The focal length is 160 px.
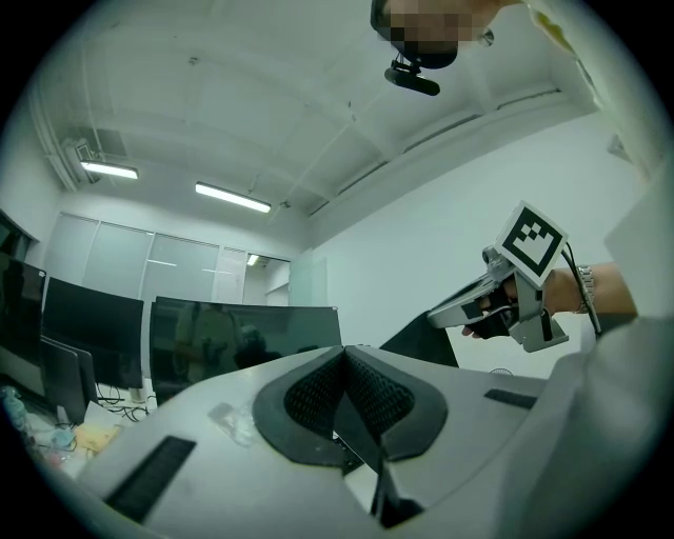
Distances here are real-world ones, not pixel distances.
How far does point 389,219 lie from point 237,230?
2.548 metres

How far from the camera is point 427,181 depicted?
1.697m

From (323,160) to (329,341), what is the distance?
2.748 meters

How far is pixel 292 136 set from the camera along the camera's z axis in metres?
1.825

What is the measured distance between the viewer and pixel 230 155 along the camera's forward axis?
1685mm

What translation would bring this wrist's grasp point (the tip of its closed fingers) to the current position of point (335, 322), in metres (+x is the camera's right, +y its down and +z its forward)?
(-0.027, 0.162, 0.506)

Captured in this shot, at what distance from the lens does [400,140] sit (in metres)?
1.952

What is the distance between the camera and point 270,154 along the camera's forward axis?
6.885 ft

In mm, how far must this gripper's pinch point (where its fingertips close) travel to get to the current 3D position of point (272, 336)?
411

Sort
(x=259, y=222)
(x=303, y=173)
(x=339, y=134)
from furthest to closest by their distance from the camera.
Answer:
(x=259, y=222)
(x=303, y=173)
(x=339, y=134)

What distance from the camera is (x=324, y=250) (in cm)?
280.0

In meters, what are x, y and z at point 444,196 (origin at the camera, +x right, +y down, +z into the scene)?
(1.087, -0.757, 1.394)

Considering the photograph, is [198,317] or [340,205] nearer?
[198,317]

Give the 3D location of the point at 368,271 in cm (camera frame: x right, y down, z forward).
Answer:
(35.2, 2.7, 198.9)

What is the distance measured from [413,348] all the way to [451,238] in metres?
1.502

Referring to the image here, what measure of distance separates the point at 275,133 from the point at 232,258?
208.1cm

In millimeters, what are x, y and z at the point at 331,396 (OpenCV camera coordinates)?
(-6, 81, 85)

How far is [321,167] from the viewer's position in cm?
249.4

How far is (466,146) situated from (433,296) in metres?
1.855

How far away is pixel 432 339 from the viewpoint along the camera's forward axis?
0.644ft

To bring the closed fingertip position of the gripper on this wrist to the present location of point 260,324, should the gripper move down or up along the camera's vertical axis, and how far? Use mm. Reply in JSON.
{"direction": "down", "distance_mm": 110}

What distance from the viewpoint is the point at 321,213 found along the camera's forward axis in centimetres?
345.1

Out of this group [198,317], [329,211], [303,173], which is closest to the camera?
[198,317]

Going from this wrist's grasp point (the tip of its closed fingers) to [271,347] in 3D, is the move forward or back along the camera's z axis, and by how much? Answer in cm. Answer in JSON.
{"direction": "forward", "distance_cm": 30.6}

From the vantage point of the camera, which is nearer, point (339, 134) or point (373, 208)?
point (339, 134)

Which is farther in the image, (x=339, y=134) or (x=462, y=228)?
(x=339, y=134)

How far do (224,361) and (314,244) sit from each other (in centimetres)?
315.6
